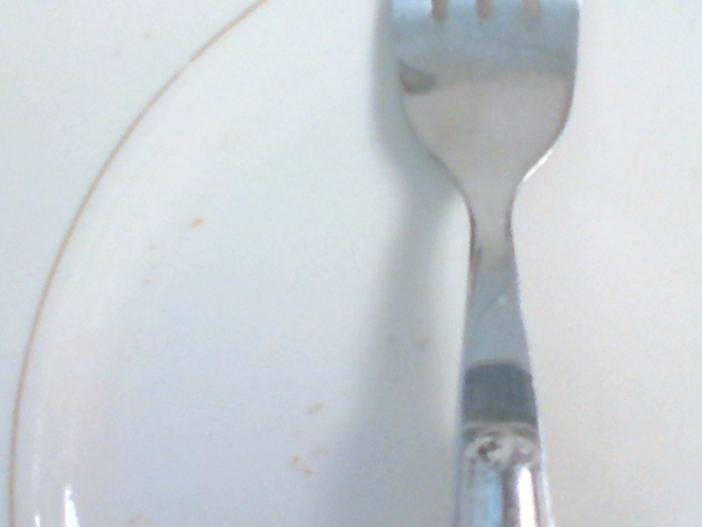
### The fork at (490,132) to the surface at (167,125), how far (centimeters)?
Roughly 4.9 cm.

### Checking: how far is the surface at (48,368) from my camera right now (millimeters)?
Roughly 161 mm.

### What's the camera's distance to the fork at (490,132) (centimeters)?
Roughly 15.9 cm.

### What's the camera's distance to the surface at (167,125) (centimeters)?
Roughly 16.2 cm.

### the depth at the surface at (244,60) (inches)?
Roughly 6.4 in.

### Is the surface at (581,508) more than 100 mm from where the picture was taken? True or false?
True.

